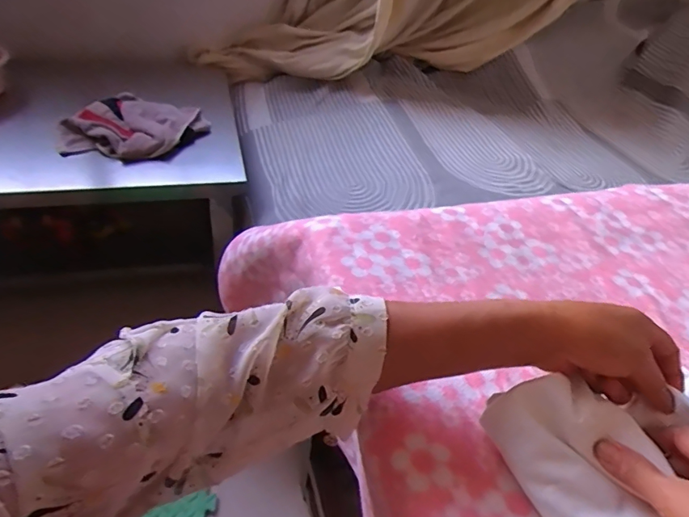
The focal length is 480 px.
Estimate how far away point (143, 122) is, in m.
1.05
